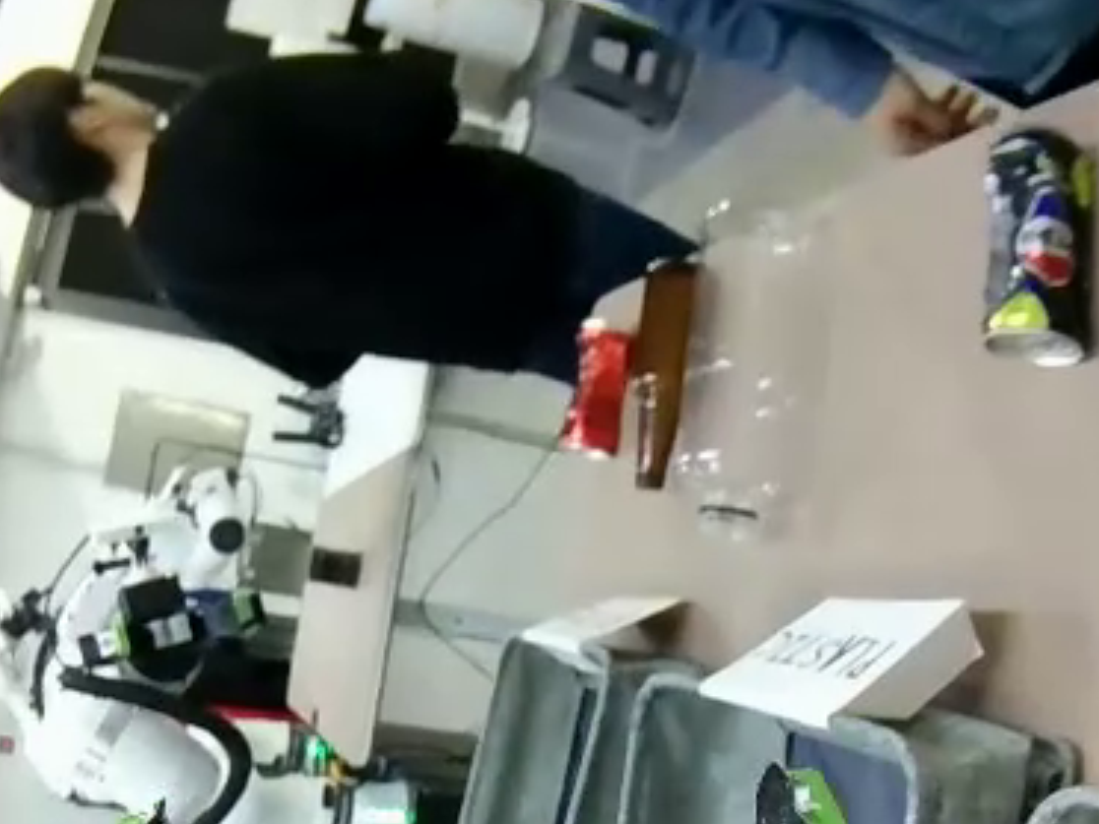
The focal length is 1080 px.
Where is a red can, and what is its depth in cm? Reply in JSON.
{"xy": [601, 388], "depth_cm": 102.3}
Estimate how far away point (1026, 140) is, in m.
0.439
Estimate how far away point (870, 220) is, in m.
0.645
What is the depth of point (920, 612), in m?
0.495
